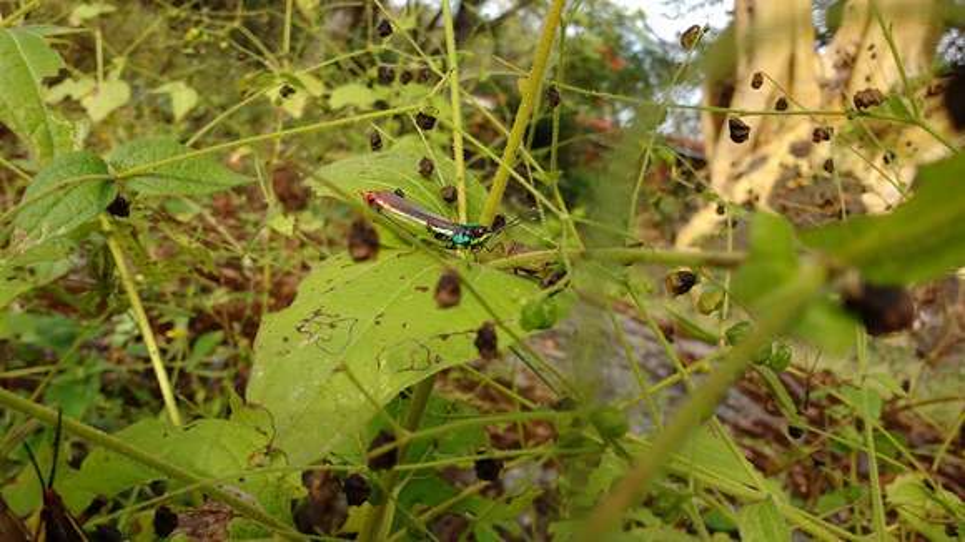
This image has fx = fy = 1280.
* **camera-to-green leaf seen at (365, 341) distance:** 301 millimeters
